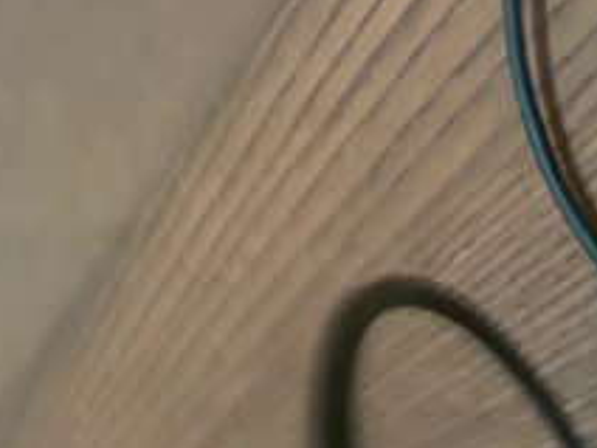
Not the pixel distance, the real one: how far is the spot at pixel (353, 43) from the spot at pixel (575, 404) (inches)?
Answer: ~3.8 inches
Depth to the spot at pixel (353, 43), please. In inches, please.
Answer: ~8.3 inches
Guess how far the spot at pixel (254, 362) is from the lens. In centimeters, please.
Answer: ~24.8 centimeters
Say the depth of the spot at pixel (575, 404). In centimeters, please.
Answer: ~16.1 centimeters
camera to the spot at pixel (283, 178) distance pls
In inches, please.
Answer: ~9.2 inches
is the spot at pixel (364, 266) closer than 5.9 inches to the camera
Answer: no
